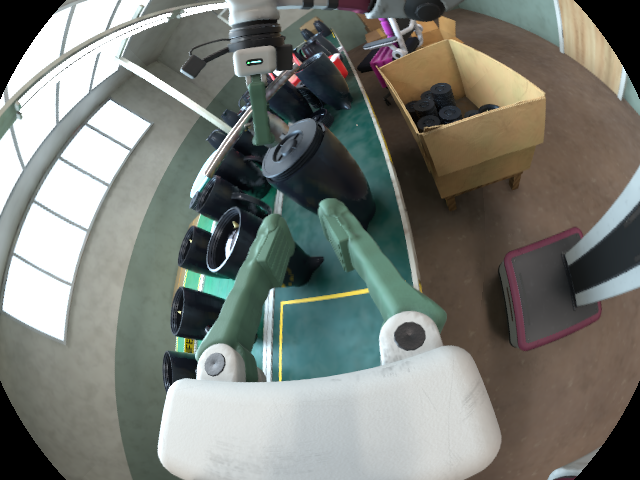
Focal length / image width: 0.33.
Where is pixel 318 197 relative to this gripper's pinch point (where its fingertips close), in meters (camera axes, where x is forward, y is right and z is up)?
(0.190, 0.007, 0.057)

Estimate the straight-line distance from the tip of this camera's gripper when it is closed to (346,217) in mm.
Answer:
33

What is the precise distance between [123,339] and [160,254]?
1.243m

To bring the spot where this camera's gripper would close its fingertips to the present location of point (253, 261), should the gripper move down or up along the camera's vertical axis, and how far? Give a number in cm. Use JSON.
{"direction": "down", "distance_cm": 2.0}

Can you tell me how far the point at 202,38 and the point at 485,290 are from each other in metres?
5.316

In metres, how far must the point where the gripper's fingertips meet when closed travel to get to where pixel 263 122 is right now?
0.181

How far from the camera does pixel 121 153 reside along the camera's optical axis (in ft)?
6.171

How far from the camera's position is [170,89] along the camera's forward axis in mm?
880

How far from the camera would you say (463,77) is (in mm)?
768

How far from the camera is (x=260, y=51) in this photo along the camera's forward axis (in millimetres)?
154

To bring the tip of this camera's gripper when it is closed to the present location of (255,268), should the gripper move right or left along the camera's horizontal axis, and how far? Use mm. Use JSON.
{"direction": "left", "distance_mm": 23}

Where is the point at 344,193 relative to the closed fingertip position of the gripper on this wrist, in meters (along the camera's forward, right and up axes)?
(0.200, 0.049, 0.067)

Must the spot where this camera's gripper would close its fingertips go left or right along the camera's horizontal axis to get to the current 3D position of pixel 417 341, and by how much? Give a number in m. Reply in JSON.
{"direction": "right", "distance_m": 0.036}

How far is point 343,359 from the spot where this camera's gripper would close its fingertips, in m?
0.339

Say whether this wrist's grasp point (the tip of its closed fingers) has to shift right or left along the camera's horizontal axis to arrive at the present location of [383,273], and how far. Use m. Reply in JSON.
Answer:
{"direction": "right", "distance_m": 0.033}

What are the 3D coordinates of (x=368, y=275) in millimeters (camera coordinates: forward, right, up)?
(80, 19, -14)

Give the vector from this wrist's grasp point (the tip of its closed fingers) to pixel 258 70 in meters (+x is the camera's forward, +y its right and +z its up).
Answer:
(0.037, -0.059, 0.178)

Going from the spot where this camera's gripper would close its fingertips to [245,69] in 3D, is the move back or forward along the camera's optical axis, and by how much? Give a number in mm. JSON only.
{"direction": "forward", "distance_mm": 32}

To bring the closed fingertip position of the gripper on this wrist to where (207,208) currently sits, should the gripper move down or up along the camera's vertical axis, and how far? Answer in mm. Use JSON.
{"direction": "up", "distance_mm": 84}

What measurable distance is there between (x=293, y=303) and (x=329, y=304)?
0.352 ft
